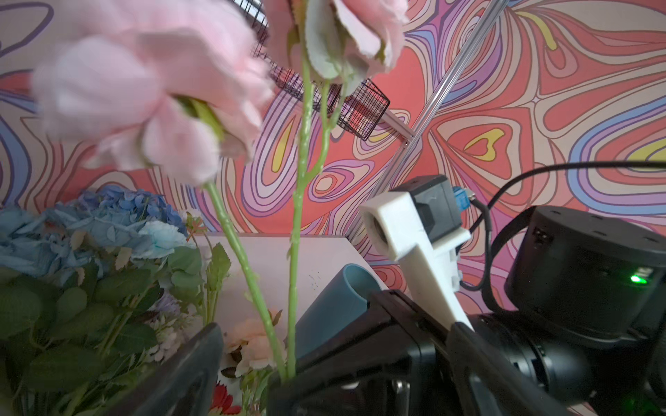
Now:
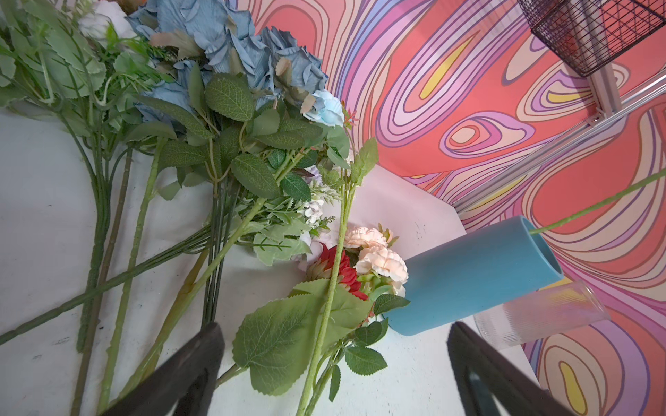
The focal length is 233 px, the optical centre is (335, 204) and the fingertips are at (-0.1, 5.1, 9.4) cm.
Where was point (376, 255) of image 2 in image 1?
[254, 348]
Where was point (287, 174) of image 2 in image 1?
[121, 331]
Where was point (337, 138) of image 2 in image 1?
[181, 260]
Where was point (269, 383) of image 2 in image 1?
out of view
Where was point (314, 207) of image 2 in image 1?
[165, 345]
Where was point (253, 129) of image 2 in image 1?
[56, 315]
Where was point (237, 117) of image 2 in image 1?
[13, 331]
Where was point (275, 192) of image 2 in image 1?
[101, 367]
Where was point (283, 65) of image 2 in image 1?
[79, 237]
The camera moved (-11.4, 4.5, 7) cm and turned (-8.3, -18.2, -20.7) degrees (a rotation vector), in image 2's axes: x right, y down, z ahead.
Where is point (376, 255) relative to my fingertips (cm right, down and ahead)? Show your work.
Match in image 1: (254, 348)
Lens distortion: small
With the camera's turn undone = (254, 348) rotated by (8.3, 18.2, 20.7) degrees = (299, 277)
Parallax in x = 299 - 376 = -77 px
Pixels from centre = 299 - 335 = -36 px
Depth = (focal length * move right - pixels from centre * move ahead) / parallax = (233 * (-11.4) - (-36) * 7) / (-77) = (-2656.2 - (-252)) / (-77) = -2404.2 / (-77) = 31.2 cm
Right of the camera ~ 5.6 cm
Down from the camera ~ 6.4 cm
Offset = (right, down, depth) - fingertips = (5.6, 6.4, 31.2) - (-0.1, 5.1, 9.4) = (5.7, 1.3, 21.8) cm
Between the fingers? no
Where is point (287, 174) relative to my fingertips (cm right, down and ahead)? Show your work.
Match in image 1: (121, 331)
Lens distortion: small
With the camera's turn undone = (121, 331) rotated by (8.3, 18.2, 20.7) degrees = (217, 219)
Parallax in x = 217 - 287 = -70 px
Pixels from centre = 217 - 335 = -118 px
Depth = (focal length * move right - pixels from centre * move ahead) / parallax = (233 * (-11.4) - (-118) * 7) / (-70) = (-2656.2 - (-826)) / (-70) = -1830.2 / (-70) = 26.1 cm
Right of the camera ~ -5.4 cm
Down from the camera ~ -3.1 cm
Offset = (right, down, depth) - fingertips = (-5.4, -3.1, 26.1) - (-0.1, 5.1, 9.4) = (-5.3, -8.2, 16.7) cm
Between the fingers? no
